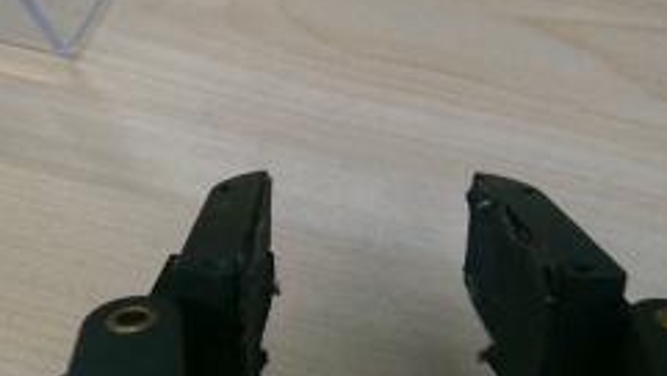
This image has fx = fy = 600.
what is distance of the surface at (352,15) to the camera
16.4 cm
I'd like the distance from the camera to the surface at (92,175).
14.4 cm
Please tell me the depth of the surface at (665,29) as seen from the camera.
15.8 cm
